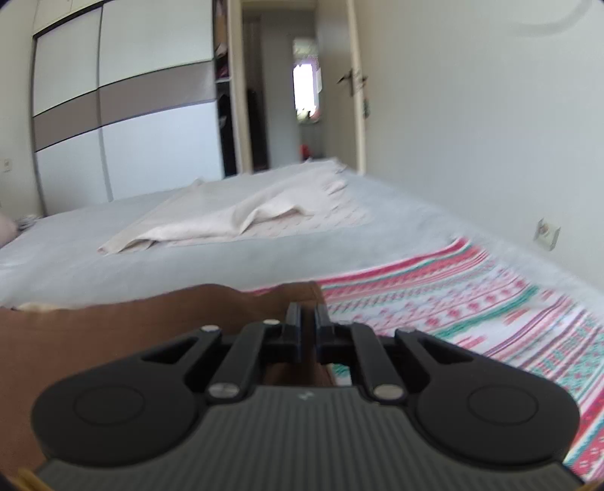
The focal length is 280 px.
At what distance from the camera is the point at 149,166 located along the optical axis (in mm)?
1621

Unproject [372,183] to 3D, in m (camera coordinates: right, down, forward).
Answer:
(0.183, -0.173, 0.739)

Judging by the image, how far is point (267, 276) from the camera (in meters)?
0.348

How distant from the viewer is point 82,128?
138.2 cm

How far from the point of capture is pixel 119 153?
1.528 m

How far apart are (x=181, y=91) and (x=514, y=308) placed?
1.943 m

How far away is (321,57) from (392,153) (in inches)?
48.19

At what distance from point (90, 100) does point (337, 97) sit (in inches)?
71.30

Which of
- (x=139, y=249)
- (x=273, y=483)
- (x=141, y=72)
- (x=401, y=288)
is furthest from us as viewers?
(x=141, y=72)

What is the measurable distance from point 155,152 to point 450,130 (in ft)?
5.663

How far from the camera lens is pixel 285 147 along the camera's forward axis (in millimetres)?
3430

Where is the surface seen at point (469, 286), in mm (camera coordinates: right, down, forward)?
(183, 44, 273)

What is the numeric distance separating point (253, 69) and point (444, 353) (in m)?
3.750

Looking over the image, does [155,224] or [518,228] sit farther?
[518,228]

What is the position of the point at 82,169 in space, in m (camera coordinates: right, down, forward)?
(-1.591, -0.557, 1.488)

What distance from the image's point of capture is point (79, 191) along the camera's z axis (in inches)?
60.57

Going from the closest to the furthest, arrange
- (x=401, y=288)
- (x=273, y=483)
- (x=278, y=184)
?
(x=273, y=483)
(x=401, y=288)
(x=278, y=184)

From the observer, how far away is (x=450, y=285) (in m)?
0.283

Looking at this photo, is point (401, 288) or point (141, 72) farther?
point (141, 72)

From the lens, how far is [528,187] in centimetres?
76.9

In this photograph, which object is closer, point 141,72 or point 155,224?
point 155,224

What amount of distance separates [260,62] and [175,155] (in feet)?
7.227

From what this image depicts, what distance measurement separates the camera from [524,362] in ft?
0.525
